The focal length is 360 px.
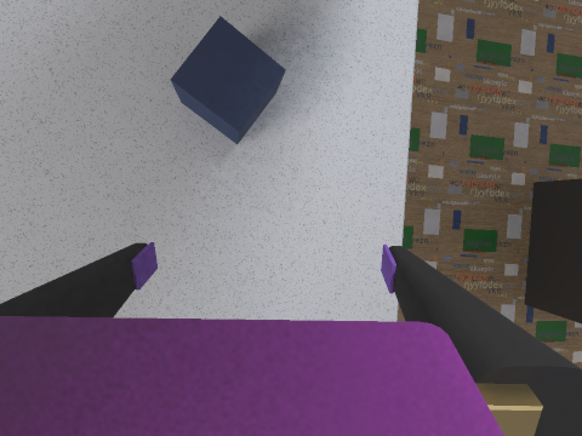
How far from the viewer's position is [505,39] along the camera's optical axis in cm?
138.6

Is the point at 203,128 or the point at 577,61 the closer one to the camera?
the point at 203,128

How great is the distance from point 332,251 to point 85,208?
21.1 centimetres

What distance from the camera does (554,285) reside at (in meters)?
1.310

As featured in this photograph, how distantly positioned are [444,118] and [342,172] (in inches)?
47.40

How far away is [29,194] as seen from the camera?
0.291 metres

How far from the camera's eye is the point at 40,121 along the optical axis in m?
0.290

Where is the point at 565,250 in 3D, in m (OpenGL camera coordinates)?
(0.996, -0.117, -1.273)

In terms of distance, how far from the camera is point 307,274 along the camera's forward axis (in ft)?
1.084

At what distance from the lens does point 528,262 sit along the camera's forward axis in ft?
4.707

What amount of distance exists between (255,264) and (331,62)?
19.5cm

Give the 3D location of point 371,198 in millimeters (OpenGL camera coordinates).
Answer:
(76, 19, -338)

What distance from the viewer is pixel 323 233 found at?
0.331 meters

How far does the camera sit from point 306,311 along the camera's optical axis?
33.2 centimetres

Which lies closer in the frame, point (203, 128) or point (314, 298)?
point (203, 128)

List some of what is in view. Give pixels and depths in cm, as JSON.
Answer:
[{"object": "block", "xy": [227, 80], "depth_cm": 25.7}]

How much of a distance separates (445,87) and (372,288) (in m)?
1.263
